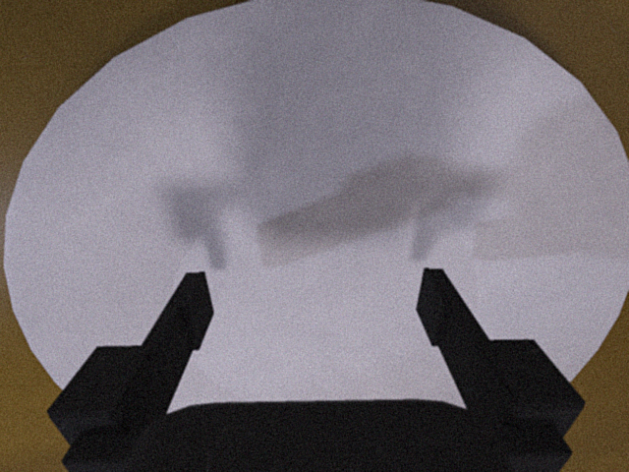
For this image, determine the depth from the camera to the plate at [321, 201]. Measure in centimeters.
About 11.8 centimeters from the camera.
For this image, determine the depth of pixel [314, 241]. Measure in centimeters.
About 12.7 centimeters from the camera.
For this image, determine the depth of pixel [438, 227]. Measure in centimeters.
About 12.6 centimeters from the camera.
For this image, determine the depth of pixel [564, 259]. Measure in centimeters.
About 12.5 centimeters from the camera.
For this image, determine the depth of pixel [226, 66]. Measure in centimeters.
About 8.4 centimeters from the camera.
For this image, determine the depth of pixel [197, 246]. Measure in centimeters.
About 12.6 centimeters from the camera.
